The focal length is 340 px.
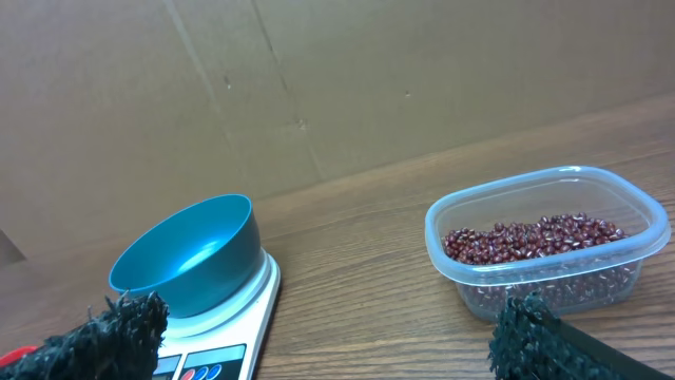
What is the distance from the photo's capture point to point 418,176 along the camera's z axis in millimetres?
546

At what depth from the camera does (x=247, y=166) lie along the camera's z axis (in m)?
0.67

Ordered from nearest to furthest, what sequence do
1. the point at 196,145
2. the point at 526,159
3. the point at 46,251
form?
the point at 526,159, the point at 196,145, the point at 46,251

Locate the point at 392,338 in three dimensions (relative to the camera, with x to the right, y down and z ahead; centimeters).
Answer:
(5.2, 13.3, 30.2)

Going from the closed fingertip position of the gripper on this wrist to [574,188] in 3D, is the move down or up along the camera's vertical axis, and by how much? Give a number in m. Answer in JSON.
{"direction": "up", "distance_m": 0.035}

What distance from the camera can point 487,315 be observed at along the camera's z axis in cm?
27.2

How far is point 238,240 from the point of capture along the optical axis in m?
0.35

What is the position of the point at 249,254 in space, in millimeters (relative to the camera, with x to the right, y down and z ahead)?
(-92, 72, 369)

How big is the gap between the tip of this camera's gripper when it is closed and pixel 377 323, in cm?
24.8

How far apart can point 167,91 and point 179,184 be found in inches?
7.40

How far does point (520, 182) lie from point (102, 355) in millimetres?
334

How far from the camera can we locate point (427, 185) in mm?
513

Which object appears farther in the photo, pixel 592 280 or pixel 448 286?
pixel 448 286

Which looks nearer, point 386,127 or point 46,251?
point 386,127

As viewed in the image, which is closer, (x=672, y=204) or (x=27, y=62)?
(x=672, y=204)

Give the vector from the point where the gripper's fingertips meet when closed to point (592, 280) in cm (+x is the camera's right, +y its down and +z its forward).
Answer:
(17.6, 2.8, 13.7)

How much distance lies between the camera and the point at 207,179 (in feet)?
2.27

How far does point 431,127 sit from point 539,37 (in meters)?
0.20

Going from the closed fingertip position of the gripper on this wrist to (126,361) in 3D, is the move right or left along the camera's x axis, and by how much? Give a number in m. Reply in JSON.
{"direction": "left", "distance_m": 0.049}

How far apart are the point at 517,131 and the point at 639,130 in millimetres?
155

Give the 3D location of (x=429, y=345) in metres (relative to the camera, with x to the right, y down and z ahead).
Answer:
(0.079, 0.131, 0.284)

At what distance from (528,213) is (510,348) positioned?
274mm

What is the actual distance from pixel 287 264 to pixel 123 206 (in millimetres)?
497

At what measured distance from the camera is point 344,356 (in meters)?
0.30

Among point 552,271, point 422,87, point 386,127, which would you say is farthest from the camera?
point 386,127

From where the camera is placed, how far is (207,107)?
24.58 inches

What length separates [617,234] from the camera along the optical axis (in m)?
0.26
